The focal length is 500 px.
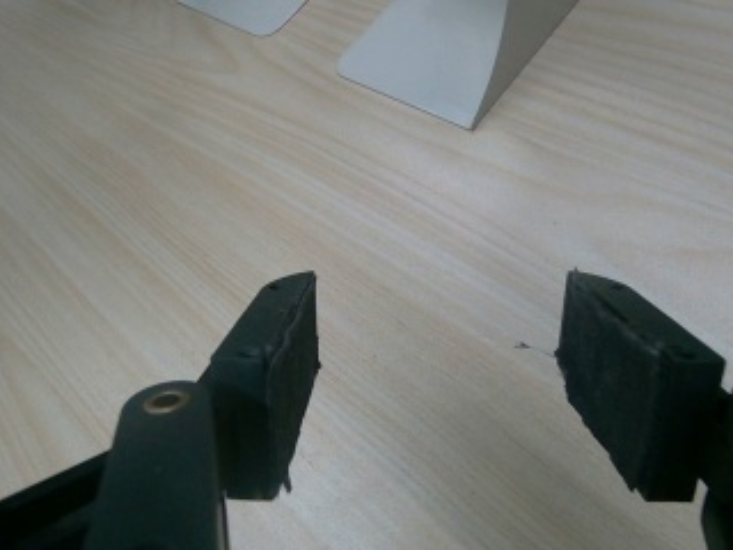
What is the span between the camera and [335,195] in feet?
0.70

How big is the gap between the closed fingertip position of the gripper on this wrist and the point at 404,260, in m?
0.08

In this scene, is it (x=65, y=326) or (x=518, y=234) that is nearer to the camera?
(x=518, y=234)

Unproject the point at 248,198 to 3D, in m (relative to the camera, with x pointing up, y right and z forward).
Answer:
(0.034, -0.052, 0.226)

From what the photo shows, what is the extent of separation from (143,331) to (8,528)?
0.15m

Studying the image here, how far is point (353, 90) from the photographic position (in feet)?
0.78

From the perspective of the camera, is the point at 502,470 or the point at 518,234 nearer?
the point at 502,470

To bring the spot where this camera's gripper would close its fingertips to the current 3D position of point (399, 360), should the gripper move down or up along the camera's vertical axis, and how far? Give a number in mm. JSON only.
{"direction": "down", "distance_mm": 24}

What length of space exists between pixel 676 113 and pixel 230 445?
0.651 ft

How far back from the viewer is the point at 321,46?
0.26 metres

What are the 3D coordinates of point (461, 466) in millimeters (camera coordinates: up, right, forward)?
(-60, 30, 154)

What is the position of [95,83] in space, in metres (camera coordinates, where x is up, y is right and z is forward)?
(0.111, -0.157, 0.297)

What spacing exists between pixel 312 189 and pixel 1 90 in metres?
0.24

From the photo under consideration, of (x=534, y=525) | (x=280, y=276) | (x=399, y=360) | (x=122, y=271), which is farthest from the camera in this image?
(x=122, y=271)

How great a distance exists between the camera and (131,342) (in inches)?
8.24

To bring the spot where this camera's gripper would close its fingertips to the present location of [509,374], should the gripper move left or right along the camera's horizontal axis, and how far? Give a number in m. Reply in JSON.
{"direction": "right", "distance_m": 0.032}

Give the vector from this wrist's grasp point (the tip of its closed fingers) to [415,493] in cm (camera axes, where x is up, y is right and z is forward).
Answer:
(-6.2, 0.0, 4.3)

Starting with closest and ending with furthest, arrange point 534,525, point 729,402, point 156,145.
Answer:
point 729,402
point 534,525
point 156,145

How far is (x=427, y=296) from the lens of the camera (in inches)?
7.15

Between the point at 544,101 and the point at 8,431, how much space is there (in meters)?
0.26

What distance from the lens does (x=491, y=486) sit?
14.9 cm

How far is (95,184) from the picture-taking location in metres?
0.26

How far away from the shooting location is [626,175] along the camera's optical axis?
180 mm

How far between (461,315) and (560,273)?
3.7 centimetres

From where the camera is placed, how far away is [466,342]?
0.558 ft

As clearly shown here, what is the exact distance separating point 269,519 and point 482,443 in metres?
0.07

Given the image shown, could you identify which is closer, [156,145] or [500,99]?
[500,99]
